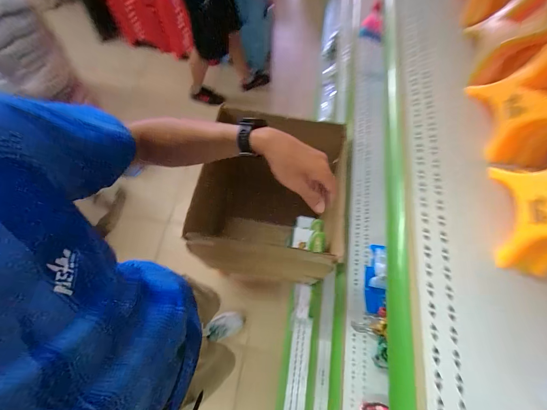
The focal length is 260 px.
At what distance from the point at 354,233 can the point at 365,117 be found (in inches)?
15.75

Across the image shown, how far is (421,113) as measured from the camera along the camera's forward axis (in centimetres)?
44.3

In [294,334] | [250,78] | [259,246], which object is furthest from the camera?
[250,78]

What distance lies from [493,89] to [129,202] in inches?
71.46

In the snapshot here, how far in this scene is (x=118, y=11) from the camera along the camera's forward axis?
2.029 m

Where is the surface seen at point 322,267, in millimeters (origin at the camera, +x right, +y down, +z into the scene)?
(135, 170, 700)

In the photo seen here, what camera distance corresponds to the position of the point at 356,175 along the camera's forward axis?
781 mm

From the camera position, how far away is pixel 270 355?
4.557 ft

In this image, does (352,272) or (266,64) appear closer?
(352,272)

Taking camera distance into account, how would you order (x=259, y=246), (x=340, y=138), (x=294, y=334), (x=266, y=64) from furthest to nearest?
(x=266, y=64) > (x=294, y=334) > (x=340, y=138) > (x=259, y=246)

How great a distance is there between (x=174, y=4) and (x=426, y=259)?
2.111 metres

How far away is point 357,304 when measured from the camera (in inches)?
24.36

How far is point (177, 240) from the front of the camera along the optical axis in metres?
1.713

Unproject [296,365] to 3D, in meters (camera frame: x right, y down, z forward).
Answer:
(0.105, 0.727, 1.164)

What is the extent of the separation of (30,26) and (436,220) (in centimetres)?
209.0

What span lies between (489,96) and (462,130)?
0.065 metres

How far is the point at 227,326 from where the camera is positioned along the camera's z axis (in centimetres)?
133.2

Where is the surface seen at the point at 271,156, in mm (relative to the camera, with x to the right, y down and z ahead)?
(-3, -69, 367)

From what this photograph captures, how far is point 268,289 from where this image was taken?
1467 millimetres

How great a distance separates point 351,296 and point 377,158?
0.402m

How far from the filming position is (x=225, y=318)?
4.425ft

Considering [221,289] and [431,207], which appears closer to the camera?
[431,207]

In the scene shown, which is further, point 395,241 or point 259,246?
point 259,246
